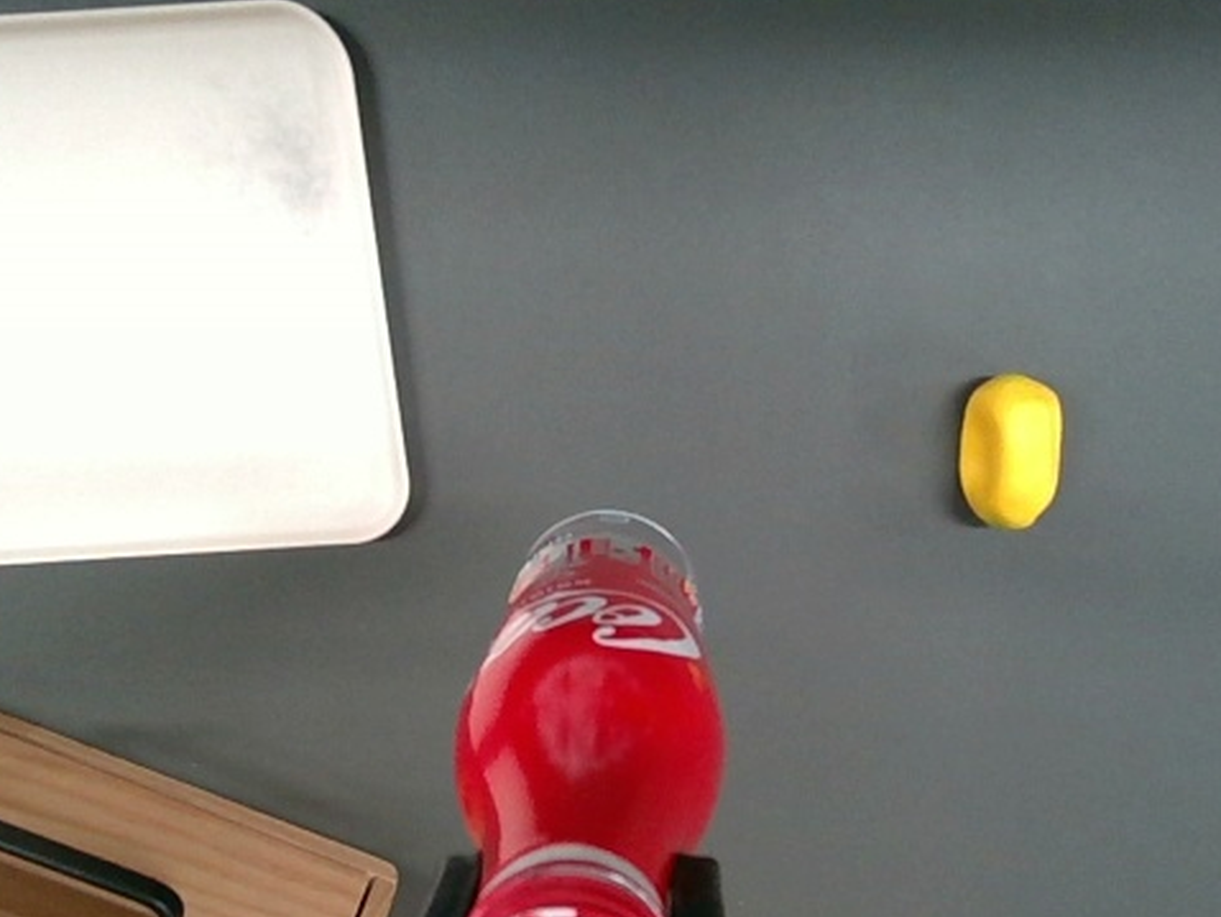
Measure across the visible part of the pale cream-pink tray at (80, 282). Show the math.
Physical size ≈ 26.8 cm
Opposite edges: (75, 13), (106, 559)
Size in pixels = √((106 − 75)² + (559 − 13)²) = 547 px
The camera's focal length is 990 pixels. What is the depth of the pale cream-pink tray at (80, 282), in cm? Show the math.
Distance = focal length × physical size ÷ size in pixels = 990 × 26.8 ÷ 547 = 48.5 cm
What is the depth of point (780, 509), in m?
0.54
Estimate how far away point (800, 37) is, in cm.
46.1
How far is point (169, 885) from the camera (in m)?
0.51
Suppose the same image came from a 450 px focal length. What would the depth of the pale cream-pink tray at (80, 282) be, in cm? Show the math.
Distance = focal length × physical size ÷ size in pixels = 450 × 26.8 ÷ 547 = 22.0 cm
